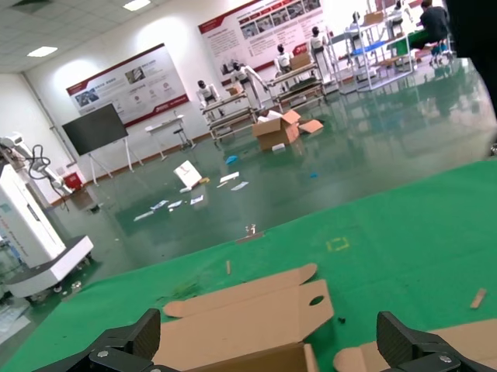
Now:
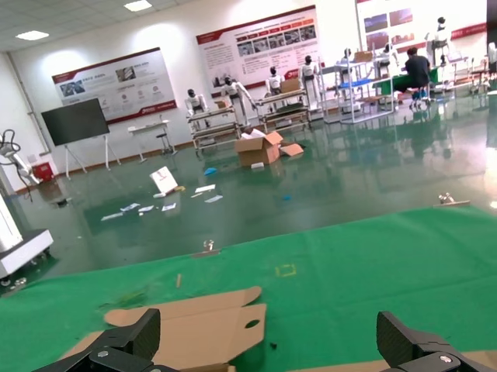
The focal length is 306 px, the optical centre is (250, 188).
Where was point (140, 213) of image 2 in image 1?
[170, 209]
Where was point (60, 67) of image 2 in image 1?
[72, 79]
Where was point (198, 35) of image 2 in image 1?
[200, 24]
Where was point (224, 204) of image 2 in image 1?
[250, 190]
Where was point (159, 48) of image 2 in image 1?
[163, 44]
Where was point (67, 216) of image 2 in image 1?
[102, 221]
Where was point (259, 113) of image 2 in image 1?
[272, 94]
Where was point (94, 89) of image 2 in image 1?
[107, 95]
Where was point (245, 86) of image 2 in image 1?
[254, 69]
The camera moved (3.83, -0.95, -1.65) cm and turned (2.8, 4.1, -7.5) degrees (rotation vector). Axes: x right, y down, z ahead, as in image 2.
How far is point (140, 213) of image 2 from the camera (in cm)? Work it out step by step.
Match in image 1: (170, 209)
Lens distortion: small
Corrected for the turn = (170, 209) rotated by (-2.8, -4.1, 7.5) degrees = (143, 212)
Disparity in x = 143 - 140 = 3 px, too small to triangulate
Estimated depth ≈ 378.6 cm
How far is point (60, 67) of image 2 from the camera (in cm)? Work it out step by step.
Match in image 1: (72, 79)
Lens distortion: small
Corrected for the turn = (72, 79) rotated by (-2.8, -4.1, 7.5) degrees = (61, 67)
Disparity in x = 61 - 60 = 1 px, too small to triangulate
Estimated depth ≈ 695.9 cm
